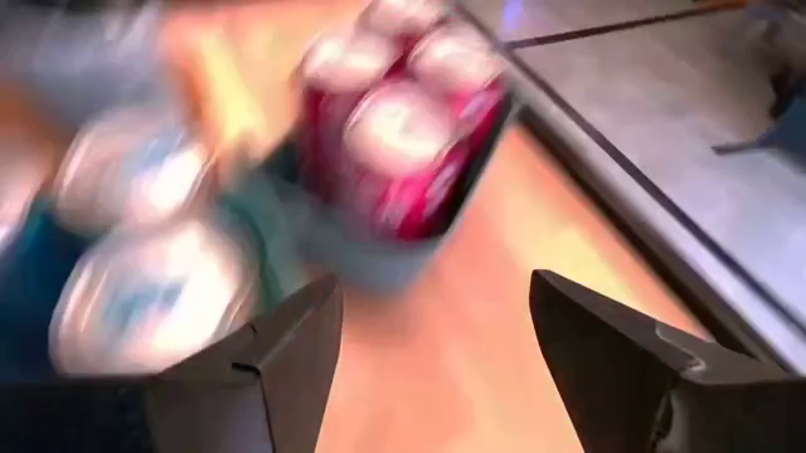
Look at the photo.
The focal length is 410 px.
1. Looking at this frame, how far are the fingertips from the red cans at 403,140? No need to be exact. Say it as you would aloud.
eleven centimetres
